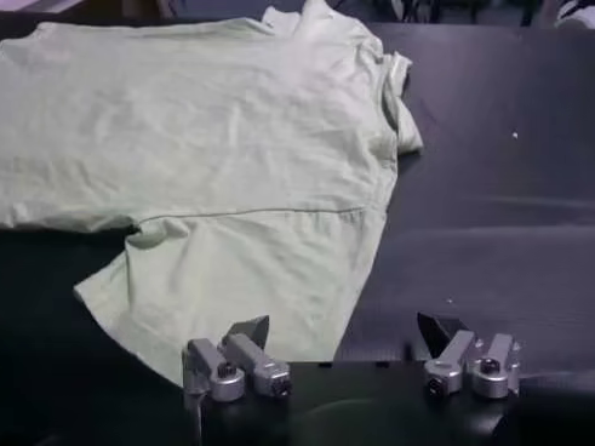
Q1. What depth does the camera see the spot at pixel x=503, y=275 at? Roughly is fine.
A1. 264 millimeters.

Q2. Tell me the distance between the camera and the spot at pixel x=543, y=29. Roughly is fine.
A2. 575 millimeters.

Q3. closer one? the spot at pixel x=513, y=299 / the spot at pixel x=274, y=47
A3. The spot at pixel x=513, y=299.

Q4. Guess how far the spot at pixel x=335, y=258 is from the lens. Roughly is fine.
A4. 279 millimeters.

Q5. Looking at this photo, what's the depth of the spot at pixel x=188, y=286? Roughly is fine.
A5. 267 millimeters.

Q6. i need the depth for the spot at pixel x=509, y=115
Roughly is fine.
A6. 412 millimeters.

